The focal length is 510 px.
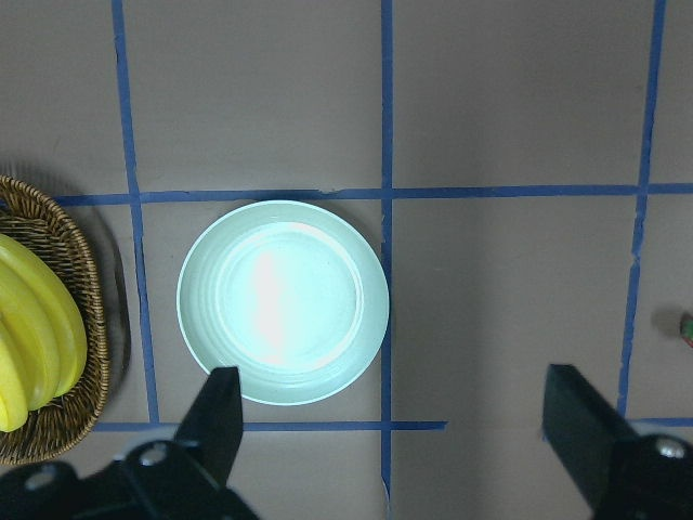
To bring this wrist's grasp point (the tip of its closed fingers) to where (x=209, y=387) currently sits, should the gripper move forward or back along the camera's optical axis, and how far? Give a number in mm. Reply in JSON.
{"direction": "back", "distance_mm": 29}

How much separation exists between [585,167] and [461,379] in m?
0.24

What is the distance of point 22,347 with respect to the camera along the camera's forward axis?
42.2cm

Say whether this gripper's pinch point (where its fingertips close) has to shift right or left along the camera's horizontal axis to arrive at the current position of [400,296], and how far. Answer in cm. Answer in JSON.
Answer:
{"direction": "right", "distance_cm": 3.2}

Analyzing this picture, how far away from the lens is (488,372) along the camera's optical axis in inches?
20.10

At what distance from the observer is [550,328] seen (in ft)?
1.64

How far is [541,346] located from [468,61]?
0.28 meters

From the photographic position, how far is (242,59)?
454mm

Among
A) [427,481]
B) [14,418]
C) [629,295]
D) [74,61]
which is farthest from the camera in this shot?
[427,481]

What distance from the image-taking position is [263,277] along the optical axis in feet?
1.59

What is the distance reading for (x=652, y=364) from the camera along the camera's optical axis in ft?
1.67

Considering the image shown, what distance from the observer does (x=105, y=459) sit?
535 millimetres

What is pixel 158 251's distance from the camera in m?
0.49

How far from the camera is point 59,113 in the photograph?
1.527ft

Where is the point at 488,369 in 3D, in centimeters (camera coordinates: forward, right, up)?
(51.0, 13.4, -11.3)

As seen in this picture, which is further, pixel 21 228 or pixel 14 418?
pixel 21 228

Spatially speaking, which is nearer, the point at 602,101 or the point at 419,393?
the point at 602,101

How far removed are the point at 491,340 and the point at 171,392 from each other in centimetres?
32.8

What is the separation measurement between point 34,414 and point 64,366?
99mm

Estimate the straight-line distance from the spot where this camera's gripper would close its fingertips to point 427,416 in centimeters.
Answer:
38.7

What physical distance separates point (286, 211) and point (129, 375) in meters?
0.24

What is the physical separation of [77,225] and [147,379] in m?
0.17

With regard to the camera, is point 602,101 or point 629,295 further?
point 629,295

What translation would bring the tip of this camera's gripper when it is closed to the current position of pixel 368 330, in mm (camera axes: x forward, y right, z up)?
(328, 2, -32)

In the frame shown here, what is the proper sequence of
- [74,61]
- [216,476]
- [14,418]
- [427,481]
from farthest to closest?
[427,481]
[74,61]
[14,418]
[216,476]

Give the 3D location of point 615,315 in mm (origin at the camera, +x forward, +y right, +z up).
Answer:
(498, 256, -57)

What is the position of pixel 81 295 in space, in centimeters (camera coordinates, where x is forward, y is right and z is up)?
(48.1, -26.0, -3.5)
